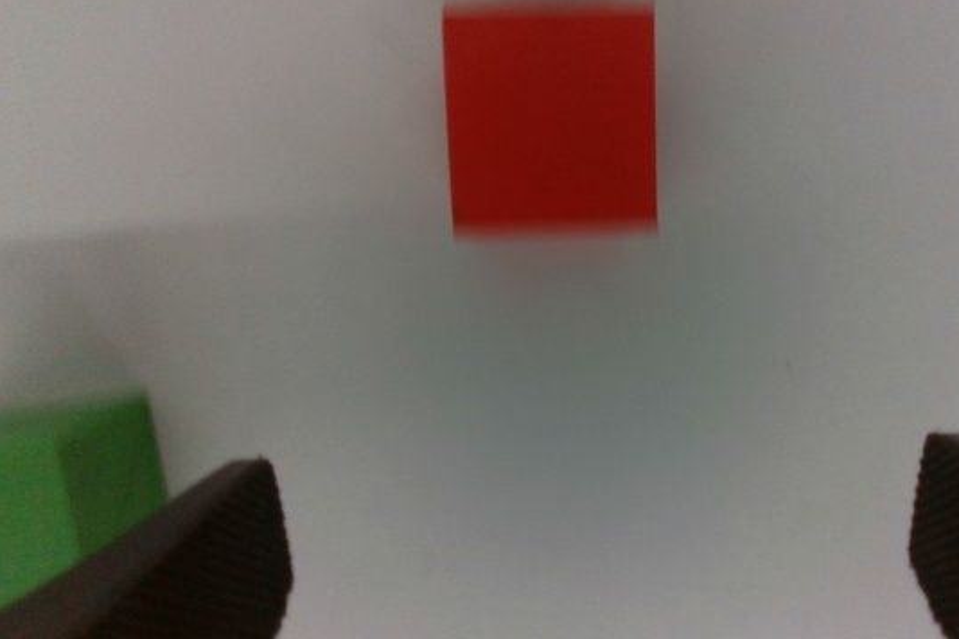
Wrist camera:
If I'm looking into the lens and want the red cube at (548, 61) moved next to the green cube at (81, 487), do I move it to my left or right?
Answer:
right
On a centred gripper, which side is a bumper pad against the green cube at (81, 487) least needed, left or right?
Answer:
right
If the image is revealed gradually from the bottom up, which of the green cube at (81, 487) or the red cube at (548, 61) appears first?
Answer:
the green cube
